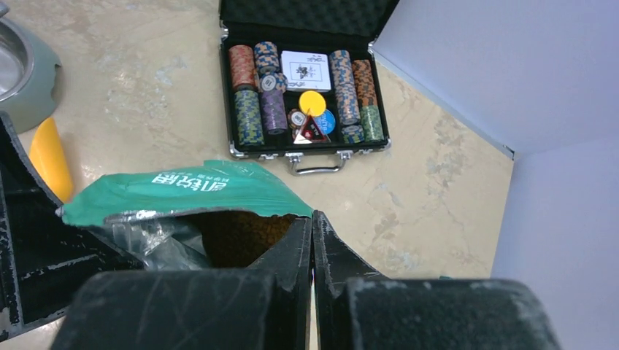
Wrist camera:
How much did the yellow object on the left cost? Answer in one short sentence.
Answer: I can't tell from the photo what the yellow object cost.
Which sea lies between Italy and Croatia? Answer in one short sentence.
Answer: The Adriatic Sea lies between Italy and Croatia.
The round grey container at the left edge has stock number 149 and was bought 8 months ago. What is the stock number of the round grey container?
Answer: Stock number 149
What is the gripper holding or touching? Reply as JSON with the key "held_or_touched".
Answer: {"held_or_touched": "edge of a green bag"}
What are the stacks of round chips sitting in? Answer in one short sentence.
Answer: The chips are in an open black case.
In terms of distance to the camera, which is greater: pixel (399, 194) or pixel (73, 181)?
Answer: My answer is pixel (399, 194).
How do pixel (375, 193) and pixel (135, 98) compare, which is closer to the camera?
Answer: That would be pixel (135, 98).
